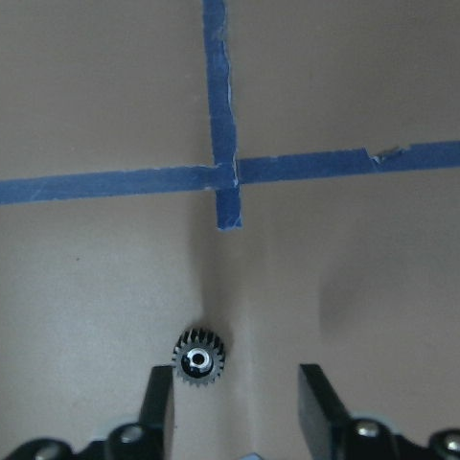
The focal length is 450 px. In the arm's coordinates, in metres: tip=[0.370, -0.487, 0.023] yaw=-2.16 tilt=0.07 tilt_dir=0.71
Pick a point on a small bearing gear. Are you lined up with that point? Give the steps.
Small bearing gear: at (198, 355)
Spot straight below the gripper: (235, 359)
Error right in the picture ≈ -0.015 m
Error up in the picture ≈ 0.004 m
Picture right, in the arm's axes = (cos(yaw), sin(yaw)) = (cos(-2.16), sin(-2.16)) = (-0.556, -0.831)
Picture up, in the arm's axes = (-sin(yaw), cos(yaw)) = (0.831, -0.556)
Move = error right · picture right + error up · picture up = -0.015 · (-0.556, -0.831) + 0.004 · (0.831, -0.556) = (0.012, 0.010) m
New position = tip + move = (0.370, -0.487) + (0.012, 0.010) = (0.382, -0.477) m
Distance to move = √(0.012² + 0.010²) = 0.016 m
Lined up (within 0.02 m)? 0.016 < 0.02, so yes
